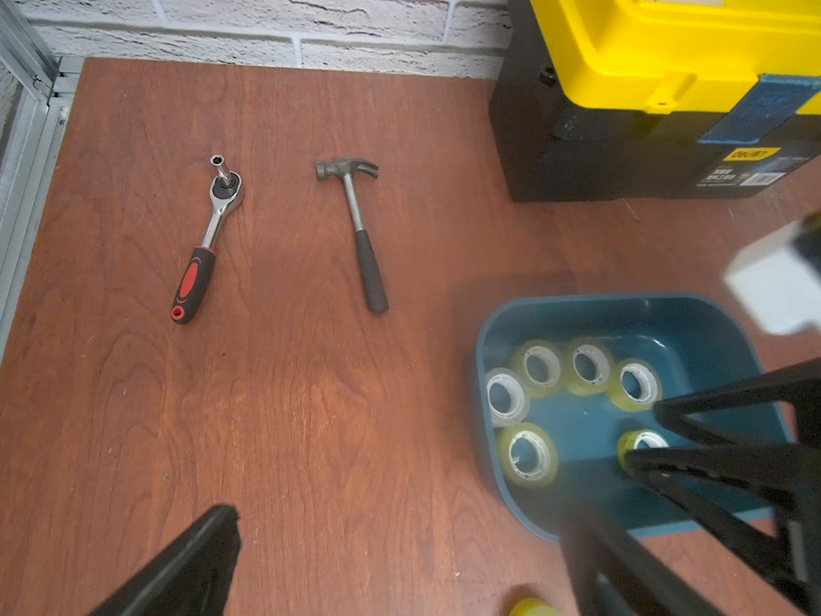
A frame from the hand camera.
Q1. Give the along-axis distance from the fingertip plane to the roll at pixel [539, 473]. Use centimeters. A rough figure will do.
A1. 14 centimeters

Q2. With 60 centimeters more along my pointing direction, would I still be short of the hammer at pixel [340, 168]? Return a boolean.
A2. False

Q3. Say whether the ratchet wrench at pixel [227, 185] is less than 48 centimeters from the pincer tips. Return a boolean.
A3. True

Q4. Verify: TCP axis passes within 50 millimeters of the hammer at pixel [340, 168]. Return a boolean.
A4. False

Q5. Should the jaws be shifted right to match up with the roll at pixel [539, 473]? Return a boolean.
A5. True

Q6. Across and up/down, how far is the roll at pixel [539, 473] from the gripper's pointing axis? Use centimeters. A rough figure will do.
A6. 11 centimeters to the right and 15 centimeters down

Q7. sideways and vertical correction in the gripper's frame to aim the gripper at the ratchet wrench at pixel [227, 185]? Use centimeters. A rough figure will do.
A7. 18 centimeters to the left and 4 centimeters up

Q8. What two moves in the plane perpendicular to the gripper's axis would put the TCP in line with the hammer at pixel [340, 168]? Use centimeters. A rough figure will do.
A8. 7 centimeters to the left and 5 centimeters up

